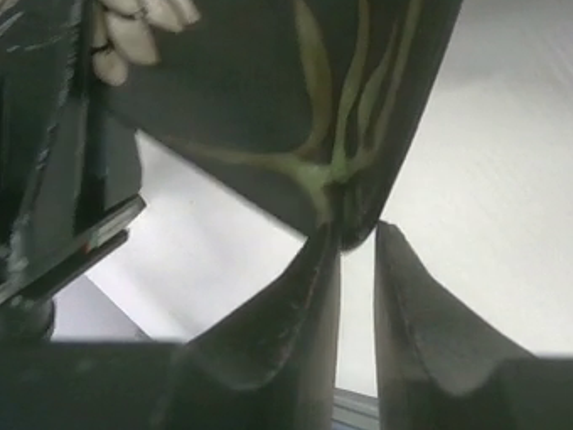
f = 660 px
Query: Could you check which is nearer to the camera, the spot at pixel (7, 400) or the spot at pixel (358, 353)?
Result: Pretty sure it's the spot at pixel (7, 400).
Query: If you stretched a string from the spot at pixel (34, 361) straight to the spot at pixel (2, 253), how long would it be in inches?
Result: My estimate is 7.0 inches.
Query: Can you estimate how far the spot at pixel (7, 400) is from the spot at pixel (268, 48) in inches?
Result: Estimated: 5.1 inches.
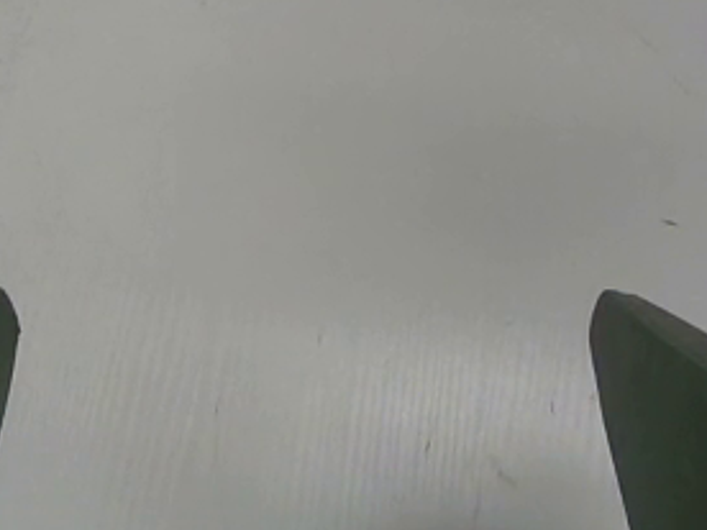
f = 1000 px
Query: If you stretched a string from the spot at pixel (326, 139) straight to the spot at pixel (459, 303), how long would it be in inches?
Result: My estimate is 3.4 inches.
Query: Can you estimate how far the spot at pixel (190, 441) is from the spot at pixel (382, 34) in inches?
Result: Estimated: 7.1 inches.
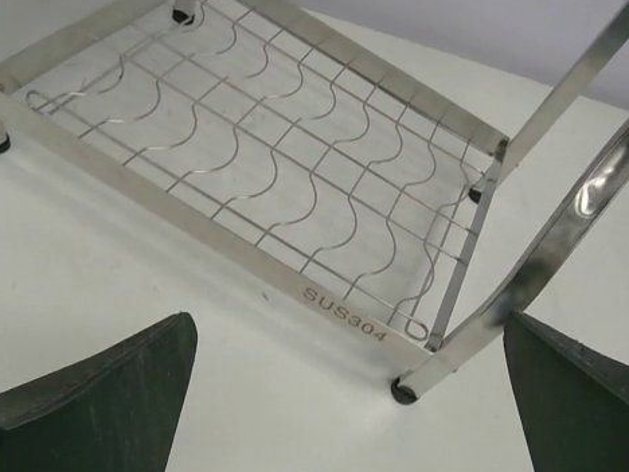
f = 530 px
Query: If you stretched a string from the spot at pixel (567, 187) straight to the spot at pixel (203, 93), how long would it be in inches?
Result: My estimate is 17.1 inches.
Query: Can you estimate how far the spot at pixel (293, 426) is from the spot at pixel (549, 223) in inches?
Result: Estimated: 8.5 inches.
